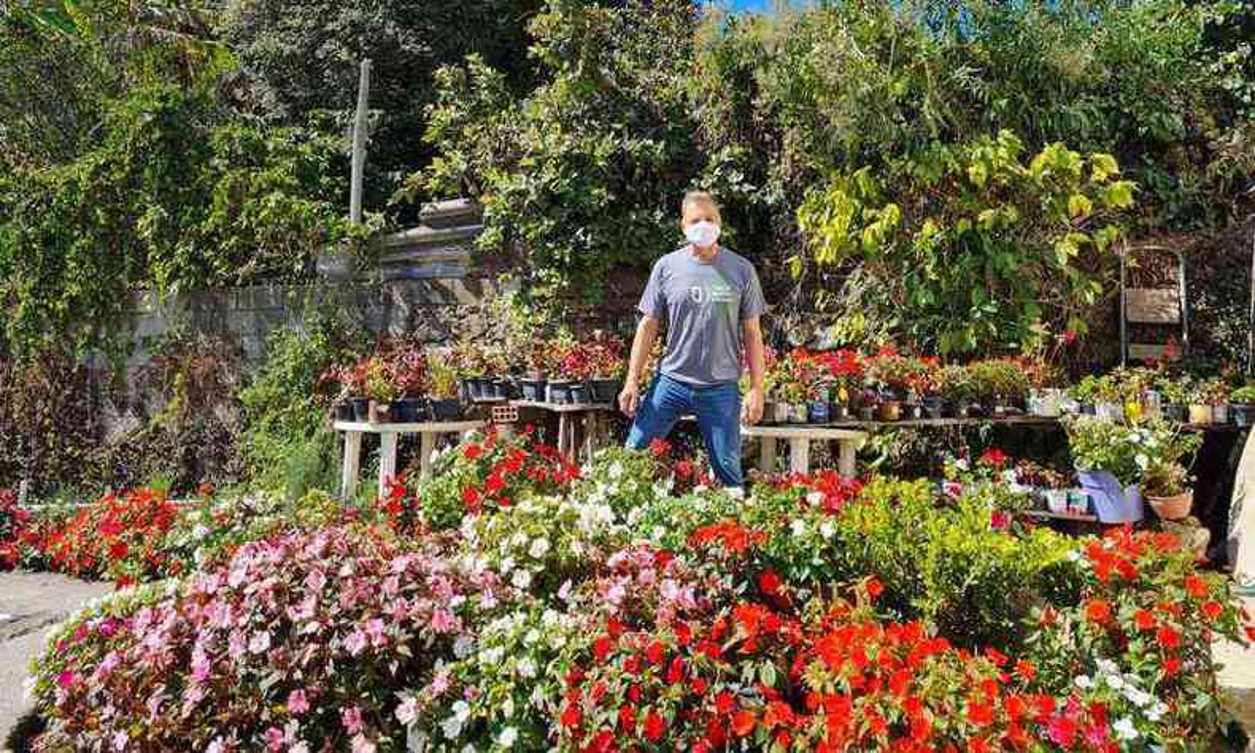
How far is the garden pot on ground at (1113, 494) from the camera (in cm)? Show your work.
Edges: (1082, 489), (1139, 489)
Real size: about 28.8 cm
Size in pixels = 1139 - 1082 = 57 px
Focal length: about 890 px
Distance from the camera = focal length * real size / size in pixels = 890 * 28.8 / 57 = 449.7 cm
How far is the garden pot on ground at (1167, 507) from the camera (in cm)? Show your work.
Edges: (1148, 504), (1193, 497)
Real size: about 23.1 cm
Size in pixels = sqrt((1193 - 1148)^2 + (504 - 497)^2) = 46 px
Distance from the camera = focal length * real size / size in pixels = 890 * 23.1 / 46 = 446.9 cm
